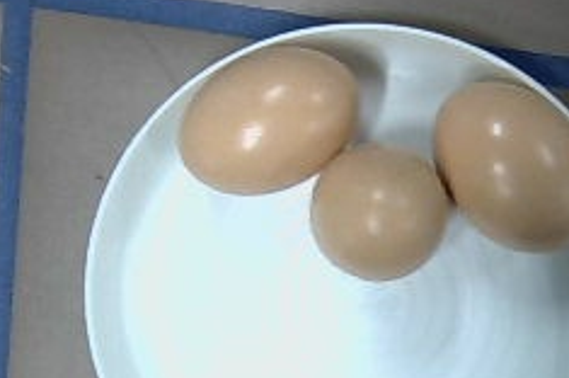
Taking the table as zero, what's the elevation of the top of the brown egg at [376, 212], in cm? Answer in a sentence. Measured up from the table, the highest point of the brown egg at [376, 212] is at 4.7 centimetres.
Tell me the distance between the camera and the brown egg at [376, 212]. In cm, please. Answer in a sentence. Looking through the camera, the brown egg at [376, 212] is about 32.4 centimetres away.
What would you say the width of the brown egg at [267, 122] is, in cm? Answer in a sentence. Width-wise, the brown egg at [267, 122] comes in at 5.0 centimetres.
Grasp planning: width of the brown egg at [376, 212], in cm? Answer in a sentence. Width-wise, the brown egg at [376, 212] comes in at 3.9 centimetres.
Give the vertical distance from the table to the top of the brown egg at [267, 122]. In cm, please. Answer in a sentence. Measured up from the table, the highest point of the brown egg at [267, 122] is at 3.8 centimetres.
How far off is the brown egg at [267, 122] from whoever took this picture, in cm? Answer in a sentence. The brown egg at [267, 122] is at a depth of 33.0 centimetres.
